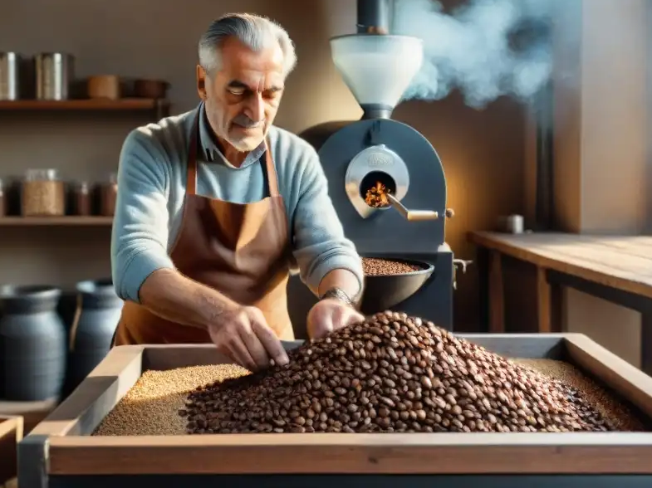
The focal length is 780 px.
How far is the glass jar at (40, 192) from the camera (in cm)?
393.9
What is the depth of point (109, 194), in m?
4.004
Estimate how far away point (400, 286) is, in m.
2.723
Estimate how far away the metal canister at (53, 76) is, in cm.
399.0
